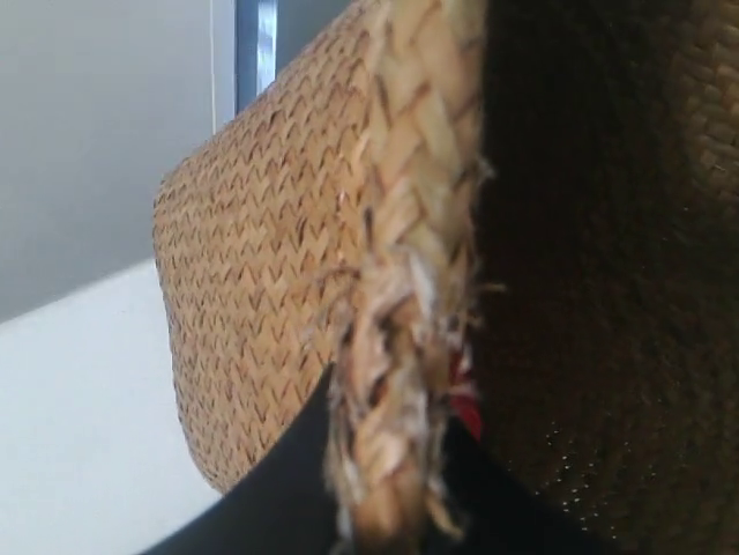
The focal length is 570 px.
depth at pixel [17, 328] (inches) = 26
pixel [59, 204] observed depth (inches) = 29
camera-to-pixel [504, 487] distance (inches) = 3
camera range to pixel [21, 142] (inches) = 26
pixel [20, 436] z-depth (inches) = 22
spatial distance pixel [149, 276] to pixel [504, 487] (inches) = 30
